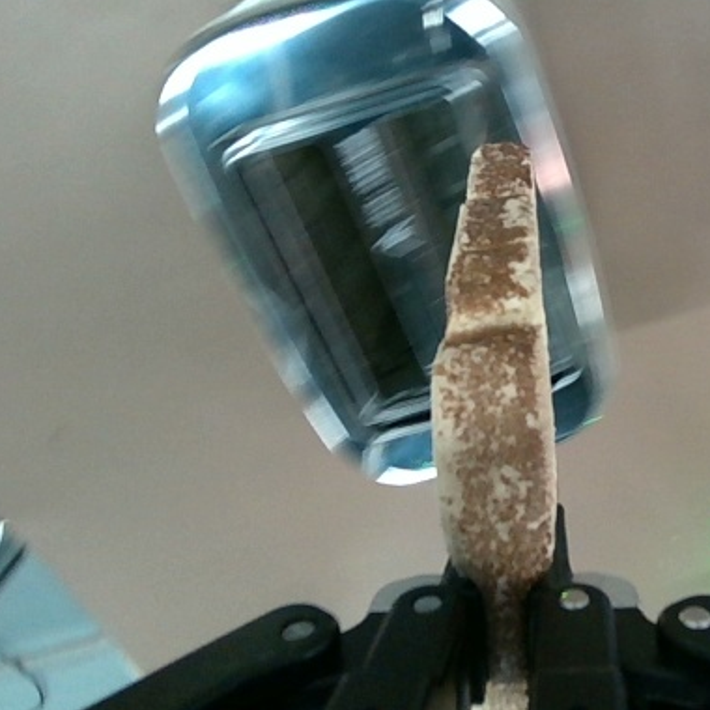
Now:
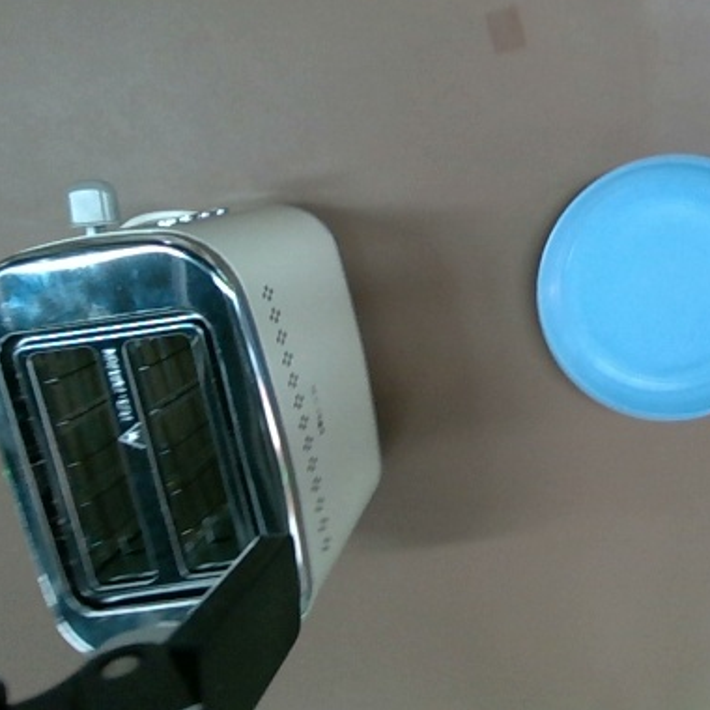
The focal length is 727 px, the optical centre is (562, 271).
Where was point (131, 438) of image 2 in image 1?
[395, 240]
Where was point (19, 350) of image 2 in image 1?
[244, 152]
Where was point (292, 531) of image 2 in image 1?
[592, 316]
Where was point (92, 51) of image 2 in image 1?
out of view
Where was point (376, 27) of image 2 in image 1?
out of view
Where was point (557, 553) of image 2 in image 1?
out of view
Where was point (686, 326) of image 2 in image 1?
out of view
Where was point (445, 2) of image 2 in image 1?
out of view
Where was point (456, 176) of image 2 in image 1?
out of view
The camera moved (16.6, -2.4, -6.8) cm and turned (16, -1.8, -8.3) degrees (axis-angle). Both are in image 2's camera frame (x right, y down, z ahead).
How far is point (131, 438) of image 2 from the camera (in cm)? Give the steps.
Same point in image 1: (395, 240)
Lens distortion: small
Corrected for the turn = (395, 240) rotated by (-16, 1.8, 8.3) degrees = (407, 422)
Disparity in x = 407 - 131 = 276 px
Pixels from centre = 407 - 562 = -155 px
Depth = (focal length * move right - pixels from centre * move ahead) / disparity = (727 * 16.6 - (-155) * (-6.8)) / 276 = (12068.2 - 1054) / 276 = 11014.2 / 276 = 39.9 cm
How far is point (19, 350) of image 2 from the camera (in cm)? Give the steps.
Same point in image 1: (244, 152)
Lens distortion: too large to triangulate
Depth by eye: about 38.0 cm
